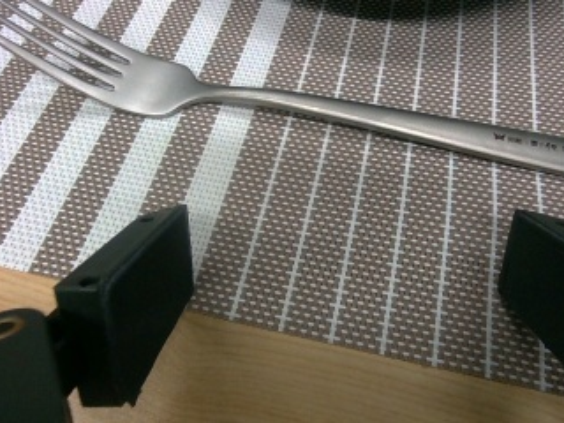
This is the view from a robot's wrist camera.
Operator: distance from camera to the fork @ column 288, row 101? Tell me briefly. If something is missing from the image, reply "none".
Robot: Around 12.0 centimeters.
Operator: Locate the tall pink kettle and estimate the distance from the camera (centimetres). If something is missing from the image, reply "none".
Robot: none
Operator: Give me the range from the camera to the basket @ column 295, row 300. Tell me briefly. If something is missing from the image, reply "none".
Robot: none
